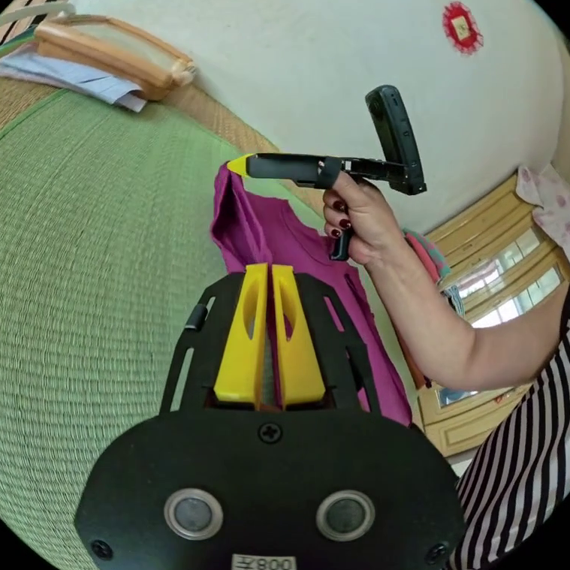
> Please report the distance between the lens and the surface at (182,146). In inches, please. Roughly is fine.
14 in.
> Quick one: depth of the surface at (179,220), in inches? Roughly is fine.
11 in.
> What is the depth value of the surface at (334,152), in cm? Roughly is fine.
102 cm.
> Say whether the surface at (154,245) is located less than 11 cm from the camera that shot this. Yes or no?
No.
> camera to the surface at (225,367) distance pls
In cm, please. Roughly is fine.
7 cm.
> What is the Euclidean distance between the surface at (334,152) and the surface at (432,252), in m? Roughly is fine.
1.27 m.
